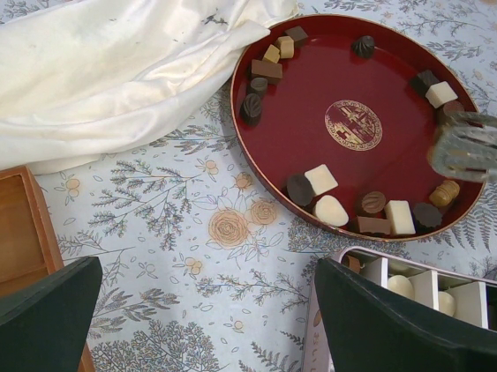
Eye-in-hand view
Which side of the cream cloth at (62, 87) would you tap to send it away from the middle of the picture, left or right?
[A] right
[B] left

[A]

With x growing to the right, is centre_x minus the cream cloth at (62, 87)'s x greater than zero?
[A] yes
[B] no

[A]

